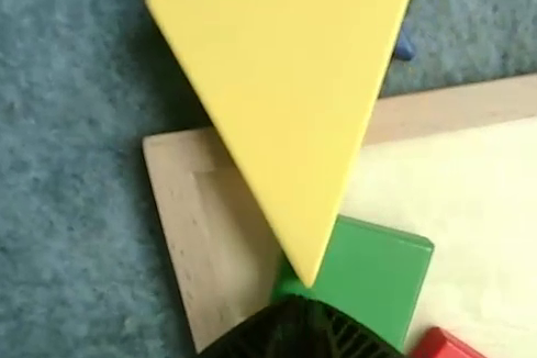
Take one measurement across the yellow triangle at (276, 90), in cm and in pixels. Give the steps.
Actual size ≈ 4.1 cm
Edges: (174, 56), (368, 121)
Apparent size = √((368 − 174)² + (121 − 56)²) = 205 px
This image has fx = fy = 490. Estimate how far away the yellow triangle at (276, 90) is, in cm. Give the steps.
Distance = focal length × actual size ÷ apparent size = 490 × 4.1 ÷ 205 = 9.8 cm
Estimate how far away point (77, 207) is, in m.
0.116
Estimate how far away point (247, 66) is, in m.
0.099
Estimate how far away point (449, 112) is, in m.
0.117
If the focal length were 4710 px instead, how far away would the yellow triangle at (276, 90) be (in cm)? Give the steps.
Distance = focal length × actual size ÷ apparent size = 4710 × 4.1 ÷ 205 = 94.2 cm
